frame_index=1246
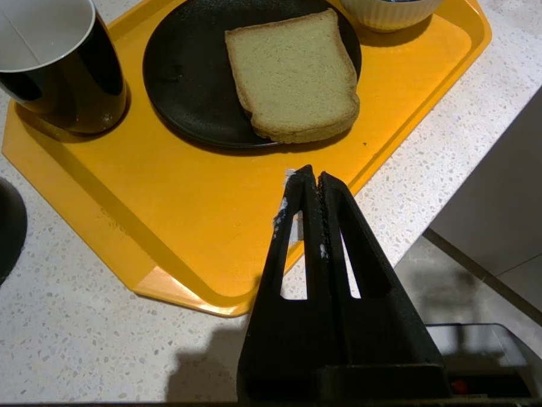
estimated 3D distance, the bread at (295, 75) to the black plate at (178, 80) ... 4.3 inches
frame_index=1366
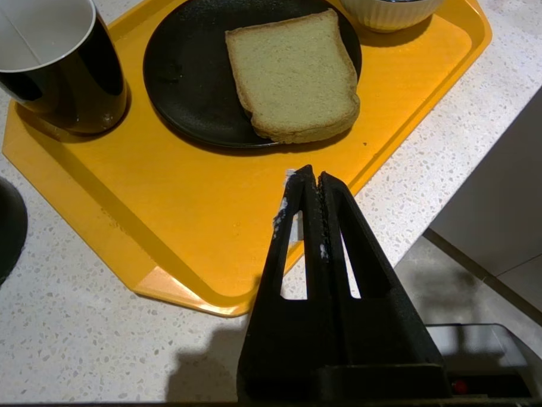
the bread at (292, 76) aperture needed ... 4.1 inches
